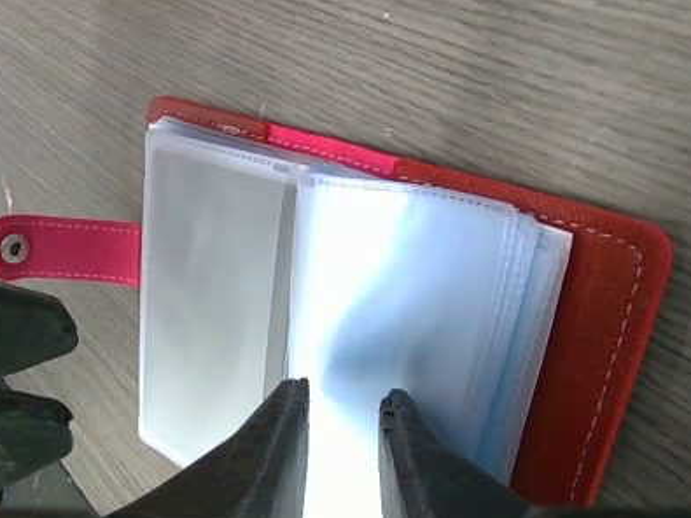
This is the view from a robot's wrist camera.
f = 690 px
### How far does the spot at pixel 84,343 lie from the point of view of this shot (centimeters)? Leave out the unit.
27.3

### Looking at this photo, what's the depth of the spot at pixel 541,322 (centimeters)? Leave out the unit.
11.9

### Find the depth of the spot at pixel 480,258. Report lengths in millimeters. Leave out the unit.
127

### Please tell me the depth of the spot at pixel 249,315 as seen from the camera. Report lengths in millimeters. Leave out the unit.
170

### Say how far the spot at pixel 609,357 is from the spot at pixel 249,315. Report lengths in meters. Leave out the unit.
0.089

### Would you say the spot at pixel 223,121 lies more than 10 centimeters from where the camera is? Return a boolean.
true

